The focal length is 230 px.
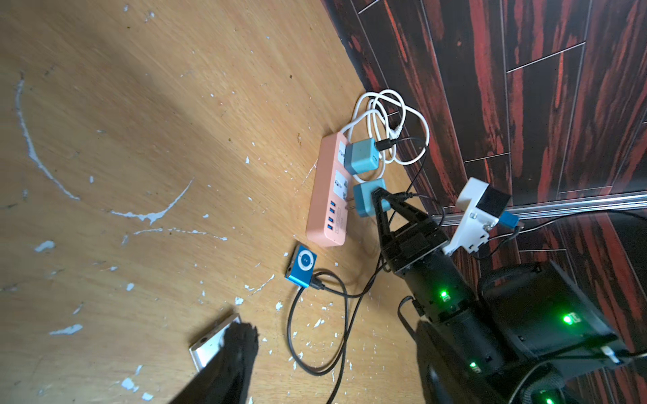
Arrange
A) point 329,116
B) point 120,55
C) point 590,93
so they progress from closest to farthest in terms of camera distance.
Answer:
point 120,55
point 329,116
point 590,93

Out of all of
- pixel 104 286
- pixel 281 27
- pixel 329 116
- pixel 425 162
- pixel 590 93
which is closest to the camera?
pixel 104 286

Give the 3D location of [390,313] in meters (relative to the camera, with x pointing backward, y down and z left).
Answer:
(-0.476, 0.215, -0.124)

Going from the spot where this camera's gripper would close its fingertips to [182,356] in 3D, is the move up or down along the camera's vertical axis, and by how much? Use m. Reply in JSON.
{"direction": "down", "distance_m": 0.057}

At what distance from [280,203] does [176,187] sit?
0.360 ft

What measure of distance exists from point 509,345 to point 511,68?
0.489 metres

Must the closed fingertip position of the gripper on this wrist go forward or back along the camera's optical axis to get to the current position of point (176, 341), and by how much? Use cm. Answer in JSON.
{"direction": "forward", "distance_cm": 7.5}

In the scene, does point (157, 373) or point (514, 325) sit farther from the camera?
point (514, 325)

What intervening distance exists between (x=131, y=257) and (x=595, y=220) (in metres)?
1.060

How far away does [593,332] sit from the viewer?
158mm

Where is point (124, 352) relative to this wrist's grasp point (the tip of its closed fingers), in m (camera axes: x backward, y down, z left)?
(-0.051, 0.039, 0.134)

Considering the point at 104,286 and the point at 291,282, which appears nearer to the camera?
the point at 104,286

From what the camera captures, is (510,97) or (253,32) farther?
(510,97)

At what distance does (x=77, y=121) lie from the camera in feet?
0.469

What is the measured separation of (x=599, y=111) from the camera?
481 mm

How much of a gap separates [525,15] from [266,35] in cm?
42.6

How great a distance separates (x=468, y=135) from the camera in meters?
0.590

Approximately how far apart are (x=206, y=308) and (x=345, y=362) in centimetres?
23.2

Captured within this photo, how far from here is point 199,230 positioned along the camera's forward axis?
0.193m

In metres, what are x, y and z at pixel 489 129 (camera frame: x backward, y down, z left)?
(-0.562, -0.175, -0.392)

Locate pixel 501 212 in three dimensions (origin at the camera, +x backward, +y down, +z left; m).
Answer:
(-0.222, 0.007, -0.166)

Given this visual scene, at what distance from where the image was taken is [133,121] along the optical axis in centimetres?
16.6

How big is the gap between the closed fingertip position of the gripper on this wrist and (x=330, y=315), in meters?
0.241

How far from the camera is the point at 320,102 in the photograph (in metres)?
0.366

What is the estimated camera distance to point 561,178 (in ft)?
2.122

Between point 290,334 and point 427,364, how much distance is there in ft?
0.654

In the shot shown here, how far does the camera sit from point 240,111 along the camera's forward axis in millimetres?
241
